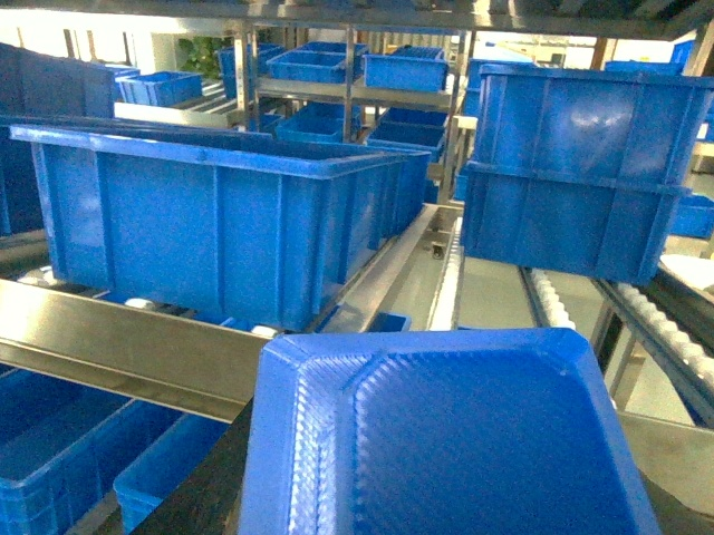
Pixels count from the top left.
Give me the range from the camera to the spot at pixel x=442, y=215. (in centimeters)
~110.3 centimeters
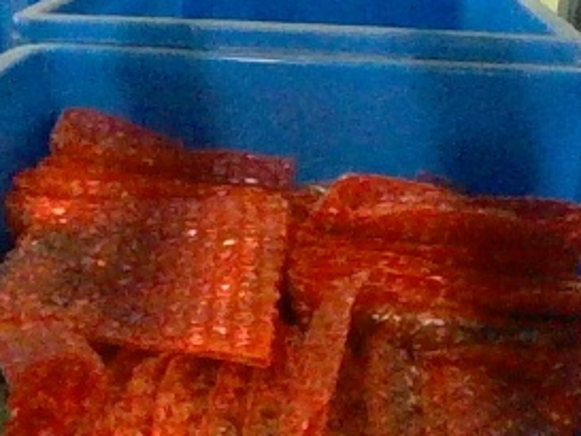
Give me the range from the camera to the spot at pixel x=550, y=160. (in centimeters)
~48.9 centimeters
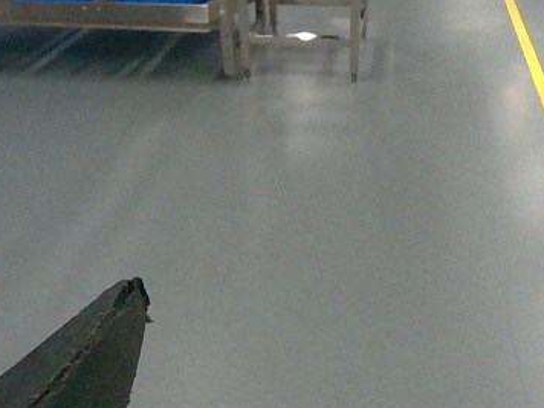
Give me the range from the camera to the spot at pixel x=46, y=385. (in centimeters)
~7.8 centimeters
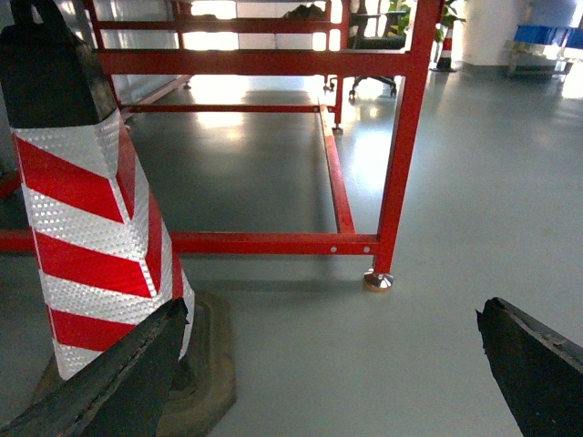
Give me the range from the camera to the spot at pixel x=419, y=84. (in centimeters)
~67.5 centimeters
